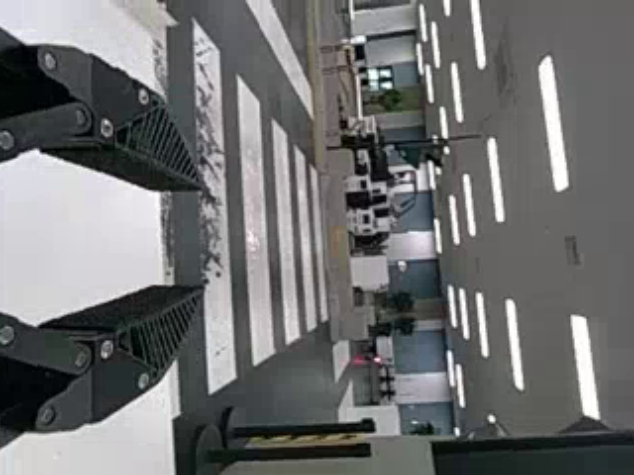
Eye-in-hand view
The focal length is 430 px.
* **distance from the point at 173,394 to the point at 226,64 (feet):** 7.6
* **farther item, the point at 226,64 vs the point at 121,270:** point at 226,64
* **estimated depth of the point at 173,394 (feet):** 6.9
